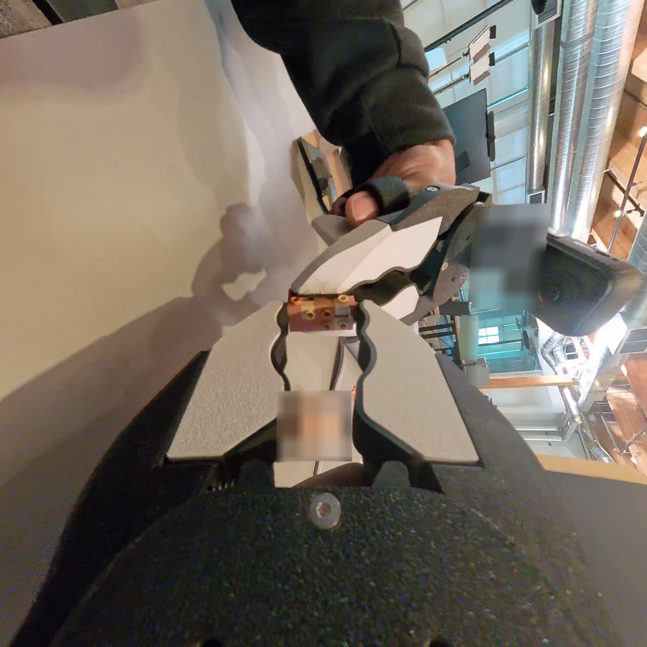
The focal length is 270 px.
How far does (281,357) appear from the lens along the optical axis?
101mm

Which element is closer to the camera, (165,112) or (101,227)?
(101,227)

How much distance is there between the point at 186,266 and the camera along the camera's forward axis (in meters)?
0.168

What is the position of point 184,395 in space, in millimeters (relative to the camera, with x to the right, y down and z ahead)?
(-39, 20, 76)

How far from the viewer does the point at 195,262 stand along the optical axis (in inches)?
6.85

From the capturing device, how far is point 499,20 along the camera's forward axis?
14.711ft

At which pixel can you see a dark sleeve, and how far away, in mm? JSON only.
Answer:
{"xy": [350, 70], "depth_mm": 200}

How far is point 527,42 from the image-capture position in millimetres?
4689

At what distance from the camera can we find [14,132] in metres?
0.109

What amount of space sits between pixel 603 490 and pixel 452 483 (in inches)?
25.37

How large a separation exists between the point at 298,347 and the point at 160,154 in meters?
0.173

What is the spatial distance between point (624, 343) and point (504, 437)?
513.8 centimetres

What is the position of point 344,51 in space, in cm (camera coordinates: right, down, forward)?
(1.5, -19.7, 19.7)

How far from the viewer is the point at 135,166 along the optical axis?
0.150 m

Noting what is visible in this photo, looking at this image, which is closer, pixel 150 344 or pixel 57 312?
pixel 57 312

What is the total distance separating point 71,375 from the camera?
11.2 cm

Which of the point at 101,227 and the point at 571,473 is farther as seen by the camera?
the point at 571,473

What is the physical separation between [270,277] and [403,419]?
193 millimetres
